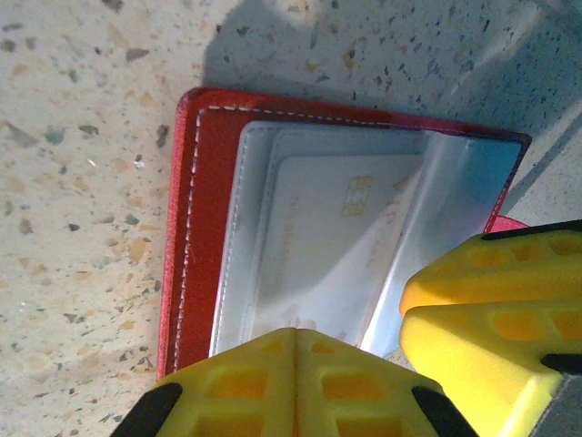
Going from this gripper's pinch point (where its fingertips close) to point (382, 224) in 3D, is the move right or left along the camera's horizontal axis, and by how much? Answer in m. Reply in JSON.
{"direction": "right", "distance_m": 0.027}

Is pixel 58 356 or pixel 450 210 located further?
pixel 450 210

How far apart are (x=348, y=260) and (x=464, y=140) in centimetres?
5.9

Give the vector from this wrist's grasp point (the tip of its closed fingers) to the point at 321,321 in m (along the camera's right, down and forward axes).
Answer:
(0.008, -0.001, 0.020)

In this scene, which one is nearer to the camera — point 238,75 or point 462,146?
point 238,75

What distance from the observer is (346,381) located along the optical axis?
0.231 ft

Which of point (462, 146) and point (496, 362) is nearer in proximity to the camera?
point (496, 362)

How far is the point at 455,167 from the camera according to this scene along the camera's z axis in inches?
4.87

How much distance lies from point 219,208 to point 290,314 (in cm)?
4.3

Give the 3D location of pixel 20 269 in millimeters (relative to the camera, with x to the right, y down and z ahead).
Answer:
(-48, 9, 62)

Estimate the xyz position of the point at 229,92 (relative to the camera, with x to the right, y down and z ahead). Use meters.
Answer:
(-0.011, -0.023, 0.065)

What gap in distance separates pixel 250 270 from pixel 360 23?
63mm

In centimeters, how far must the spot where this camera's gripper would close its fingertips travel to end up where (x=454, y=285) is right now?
5.6

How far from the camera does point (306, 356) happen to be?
7.4cm

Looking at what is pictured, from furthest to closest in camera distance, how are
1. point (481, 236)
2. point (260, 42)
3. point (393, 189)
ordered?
1. point (481, 236)
2. point (393, 189)
3. point (260, 42)

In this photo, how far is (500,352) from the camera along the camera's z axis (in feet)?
0.267

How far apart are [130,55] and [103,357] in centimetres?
6.5

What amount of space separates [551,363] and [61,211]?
103mm

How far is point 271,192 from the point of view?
0.077 m

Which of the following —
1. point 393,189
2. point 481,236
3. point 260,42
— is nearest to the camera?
point 260,42

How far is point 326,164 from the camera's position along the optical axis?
0.084 m

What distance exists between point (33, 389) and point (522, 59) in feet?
0.585

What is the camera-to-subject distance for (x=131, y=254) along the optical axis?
7.3 centimetres

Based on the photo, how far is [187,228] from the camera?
0.071 meters

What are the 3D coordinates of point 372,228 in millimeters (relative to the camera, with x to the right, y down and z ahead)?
(25, 3, 108)

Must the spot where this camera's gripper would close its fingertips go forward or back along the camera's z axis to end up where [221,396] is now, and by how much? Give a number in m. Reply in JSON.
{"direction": "back", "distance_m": 0.024}

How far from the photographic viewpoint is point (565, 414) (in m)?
0.076
